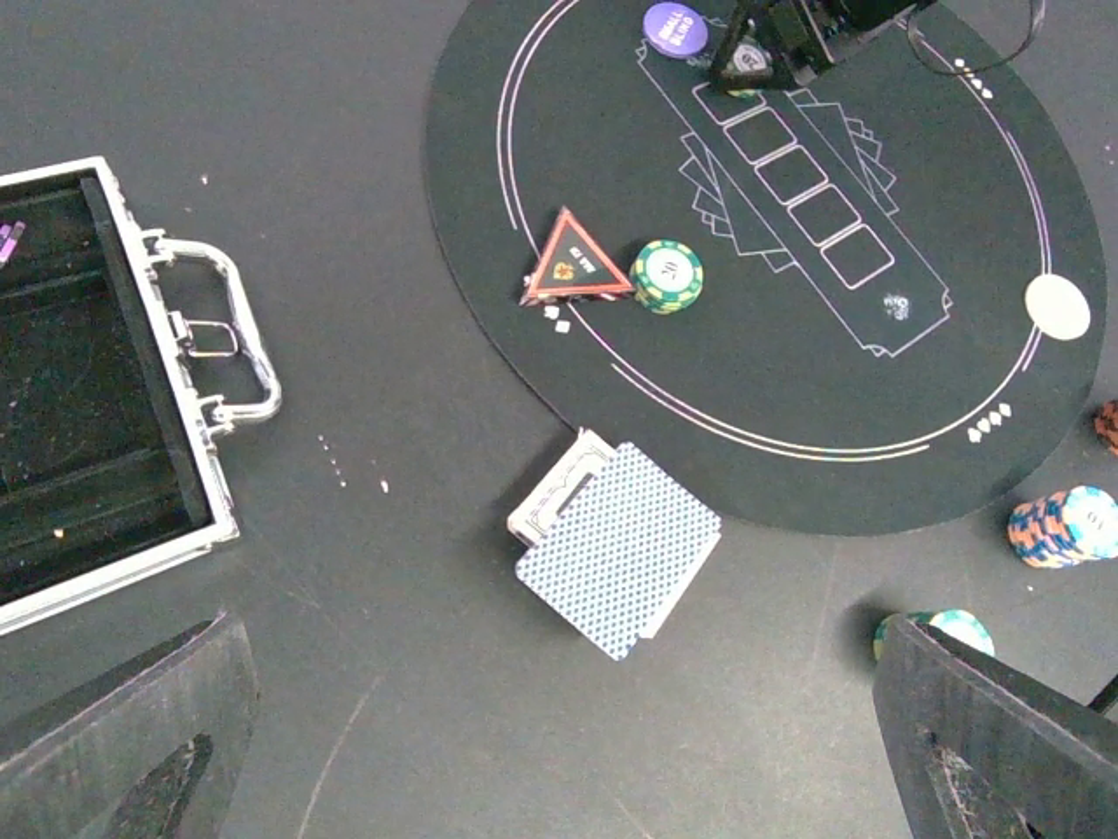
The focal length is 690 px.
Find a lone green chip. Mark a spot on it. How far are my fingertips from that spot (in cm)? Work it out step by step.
Where the fingertips would meet: pixel (565, 661), depth: about 9.6 cm
Lone green chip: pixel (668, 275), depth: about 39.7 cm
Ahead = object depth - fingertip depth = 39.7 - 9.6 = 30.1 cm
Right of the fingertips: about 6.2 cm
Down from the fingertips: about -11.9 cm
Straight-line distance = sqrt(ahead^2 + right^2 + down^2) = sqrt(30.1^2 + 6.2^2 + (-11.9)^2) = 33.0 cm
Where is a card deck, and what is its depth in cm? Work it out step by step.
Position in the image: (621, 546)
Edges: (568, 620), (681, 486)
Span in the image = sqrt((681 - 568)^2 + (620 - 486)^2) = 175 px
True span: about 8.6 cm
Distance = focal length * true span / span in the image = 690 * 8.6 / 175 = 33.9 cm
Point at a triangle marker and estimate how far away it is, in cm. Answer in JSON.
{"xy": [577, 263], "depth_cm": 39.6}
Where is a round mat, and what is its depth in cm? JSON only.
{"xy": [979, 210], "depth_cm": 48.4}
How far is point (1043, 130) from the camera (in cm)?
52.5
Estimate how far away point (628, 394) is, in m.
0.39
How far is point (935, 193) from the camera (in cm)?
48.2
